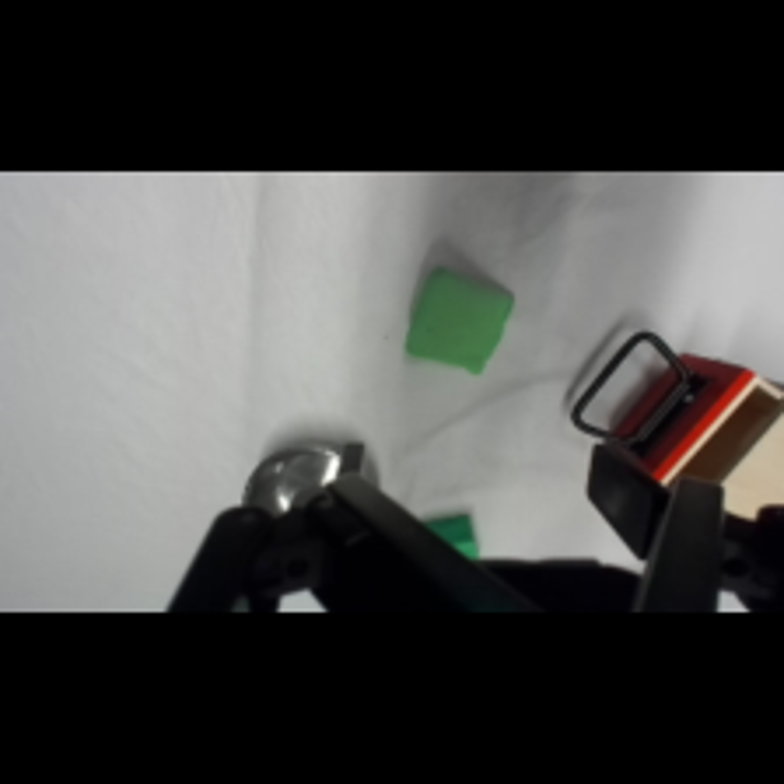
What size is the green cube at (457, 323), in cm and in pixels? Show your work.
Actual size ≈ 7.8 cm
Edge pixels: (443, 363), (473, 281)
Apparent size = √((473 − 443)² + (363 − 281)²) = 87 px
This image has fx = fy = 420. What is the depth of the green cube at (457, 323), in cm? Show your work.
Depth = focal length × actual size ÷ apparent size = 420 × 7.8 ÷ 87 = 37.7 cm
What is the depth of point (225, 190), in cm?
40.7
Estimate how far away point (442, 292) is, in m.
0.361
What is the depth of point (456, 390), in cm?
44.2
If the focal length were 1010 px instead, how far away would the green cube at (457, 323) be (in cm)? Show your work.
Depth = focal length × actual size ÷ apparent size = 1010 × 7.8 ÷ 87 = 90.6 cm
